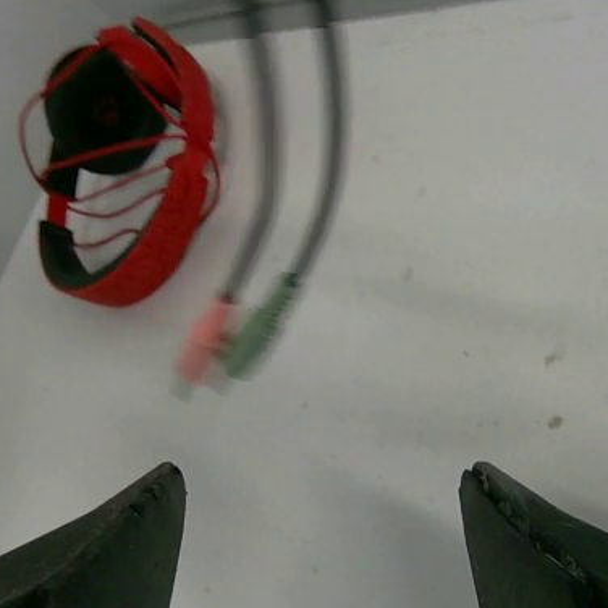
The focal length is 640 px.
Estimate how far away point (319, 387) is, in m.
0.325
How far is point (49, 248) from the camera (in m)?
0.482
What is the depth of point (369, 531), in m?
0.281
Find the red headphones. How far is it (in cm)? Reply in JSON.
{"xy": [114, 96], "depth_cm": 47.5}
